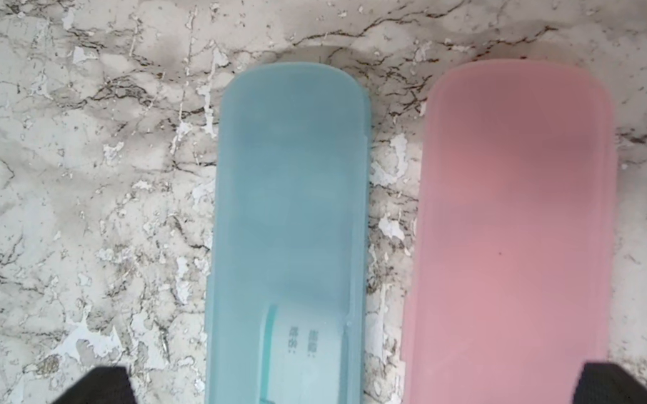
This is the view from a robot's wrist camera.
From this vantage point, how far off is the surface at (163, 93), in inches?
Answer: approx. 10.5in
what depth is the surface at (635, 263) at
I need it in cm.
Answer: approx. 19.6cm
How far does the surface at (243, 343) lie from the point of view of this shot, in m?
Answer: approx. 0.238m
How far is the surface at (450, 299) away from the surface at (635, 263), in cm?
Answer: approx. 7.6cm
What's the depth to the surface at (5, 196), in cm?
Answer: approx. 30.6cm
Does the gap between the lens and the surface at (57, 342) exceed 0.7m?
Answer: no
